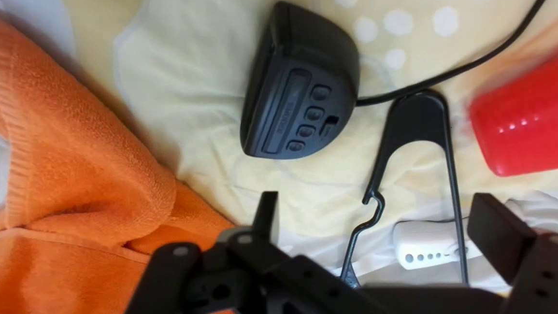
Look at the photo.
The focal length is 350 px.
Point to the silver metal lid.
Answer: The camera can't see the silver metal lid from here.
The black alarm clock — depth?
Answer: around 20.6 cm
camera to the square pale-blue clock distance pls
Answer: The camera can't see the square pale-blue clock from here.
